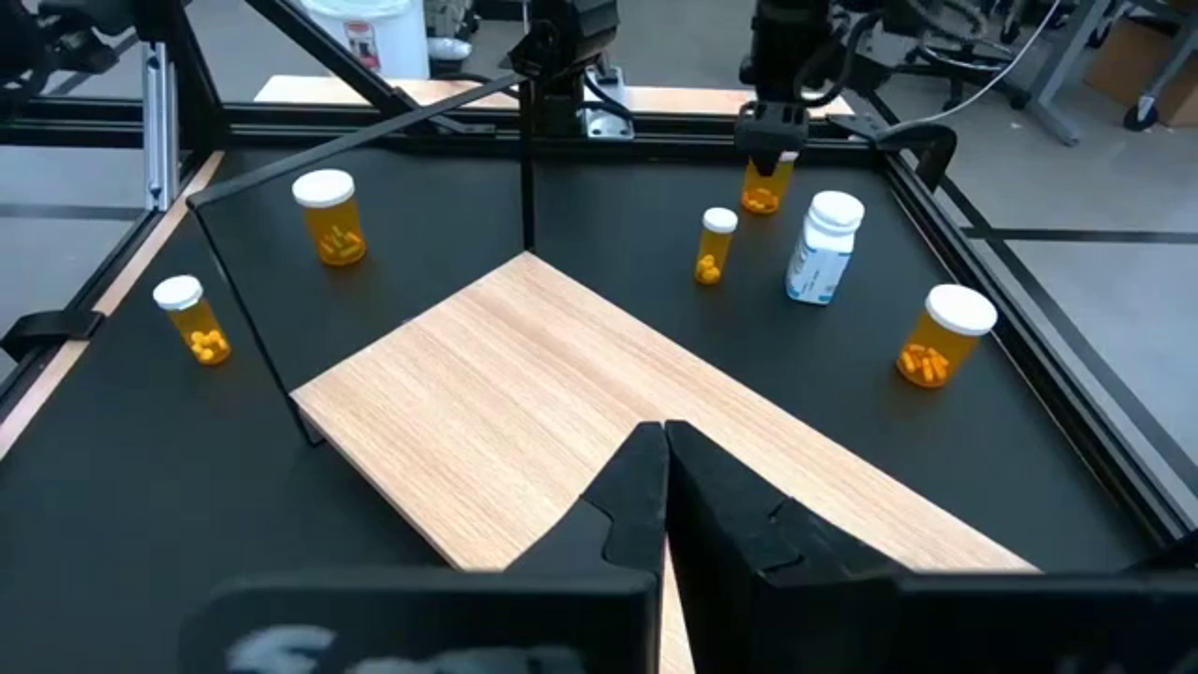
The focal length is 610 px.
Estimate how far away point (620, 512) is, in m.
0.07
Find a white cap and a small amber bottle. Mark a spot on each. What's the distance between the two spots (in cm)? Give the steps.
White cap: at (959, 307), depth ~ 41.5 cm
Small amber bottle: at (180, 300), depth ~ 38.8 cm
Difference in the image plane ~ 52.0 cm
Depth difference = 41.5 - 38.8 = 2.7 cm
Total distance = sqrt(difference in the image plane**2 + depth difference**2) = sqrt(52.0**2 + 2.7**2) = 52.1 cm
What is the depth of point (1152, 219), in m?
2.29
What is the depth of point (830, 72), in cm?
47.8
